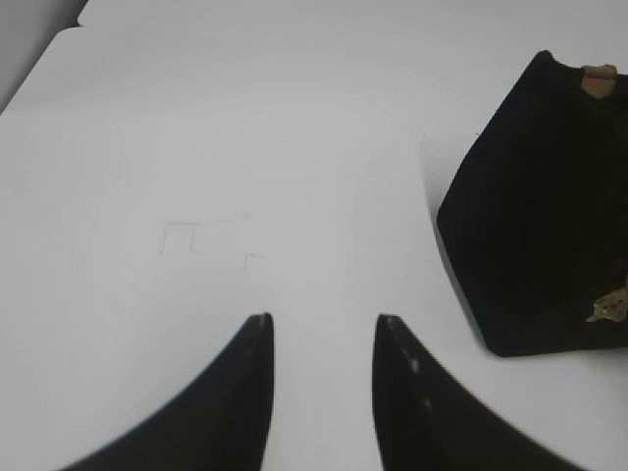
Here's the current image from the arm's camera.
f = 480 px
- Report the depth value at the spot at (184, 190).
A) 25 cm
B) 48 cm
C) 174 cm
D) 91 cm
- B
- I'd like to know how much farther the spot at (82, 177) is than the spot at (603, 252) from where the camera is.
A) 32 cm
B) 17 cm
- B
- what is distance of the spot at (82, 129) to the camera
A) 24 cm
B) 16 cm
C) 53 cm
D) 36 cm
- C
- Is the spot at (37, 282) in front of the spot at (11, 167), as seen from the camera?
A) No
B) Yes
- B
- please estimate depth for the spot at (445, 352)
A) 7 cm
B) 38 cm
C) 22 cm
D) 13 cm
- B
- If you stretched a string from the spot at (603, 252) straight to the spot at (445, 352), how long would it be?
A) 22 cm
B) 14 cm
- B
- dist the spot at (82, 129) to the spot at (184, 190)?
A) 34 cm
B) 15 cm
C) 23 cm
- B
